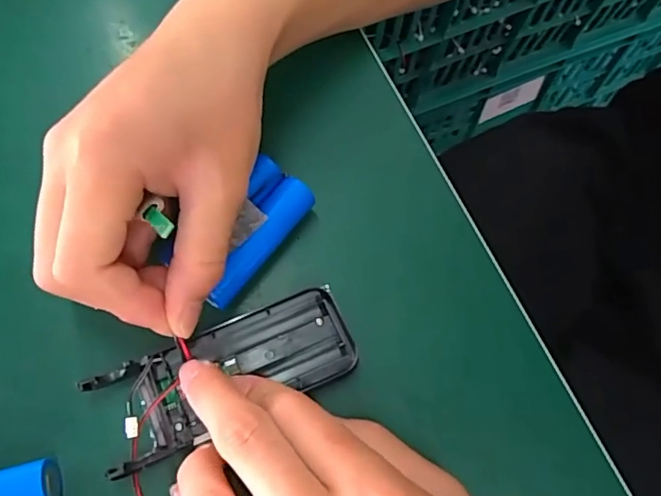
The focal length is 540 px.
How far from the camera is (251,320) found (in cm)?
22.2

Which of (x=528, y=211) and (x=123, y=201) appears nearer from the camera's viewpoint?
(x=123, y=201)

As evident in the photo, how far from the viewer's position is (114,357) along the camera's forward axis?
8.61 inches

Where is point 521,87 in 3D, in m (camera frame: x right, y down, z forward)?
(0.265, -0.223, 0.772)

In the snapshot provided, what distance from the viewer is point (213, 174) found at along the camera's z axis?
0.656ft

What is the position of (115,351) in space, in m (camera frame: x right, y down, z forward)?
(-0.091, 0.043, 0.219)

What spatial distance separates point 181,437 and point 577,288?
302 millimetres

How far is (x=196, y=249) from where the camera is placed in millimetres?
197

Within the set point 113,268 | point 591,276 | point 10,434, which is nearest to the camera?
point 113,268

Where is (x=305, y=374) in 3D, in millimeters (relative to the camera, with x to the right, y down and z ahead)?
(-10, 51, 214)

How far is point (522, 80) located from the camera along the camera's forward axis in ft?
2.462

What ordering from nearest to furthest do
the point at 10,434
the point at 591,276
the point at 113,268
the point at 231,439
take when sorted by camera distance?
the point at 231,439, the point at 113,268, the point at 10,434, the point at 591,276

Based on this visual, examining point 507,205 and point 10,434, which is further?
point 507,205

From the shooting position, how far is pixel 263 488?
153 mm

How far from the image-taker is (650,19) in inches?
29.35

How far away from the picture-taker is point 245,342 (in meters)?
0.217

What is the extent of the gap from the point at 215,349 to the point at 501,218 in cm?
27.0

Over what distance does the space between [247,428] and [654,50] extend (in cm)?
92.1

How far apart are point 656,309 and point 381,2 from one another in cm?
27.0

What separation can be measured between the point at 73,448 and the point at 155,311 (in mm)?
66

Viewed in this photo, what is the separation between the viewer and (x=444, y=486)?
0.183 m

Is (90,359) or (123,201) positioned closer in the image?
(123,201)

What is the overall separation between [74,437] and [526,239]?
1.076ft
